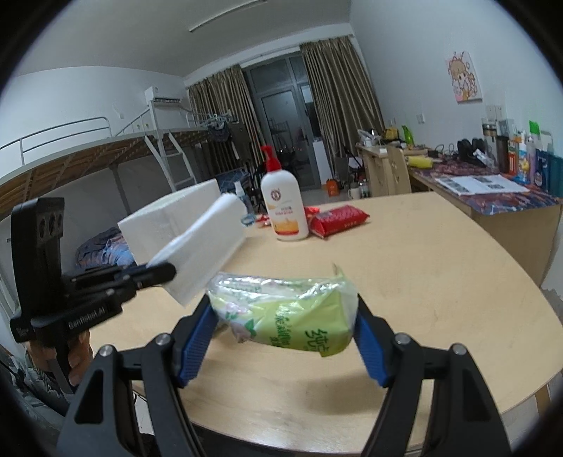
The estimated depth of the tall white foam box from the camera is 32.5 cm.
To fit around the red packet, the fingers should spread 5.0 cm.
Lengthwise, the red pump comes in at around 19.7 cm.
The true width of the red pump is 7.6 cm.
The estimated depth of the table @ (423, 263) from the camera is 27.2 cm.
The overall length of the red packet works out to 11.7 cm.
Comparing how far the red pump and the green plastic tissue pack are from the camera, the nearer is the green plastic tissue pack.
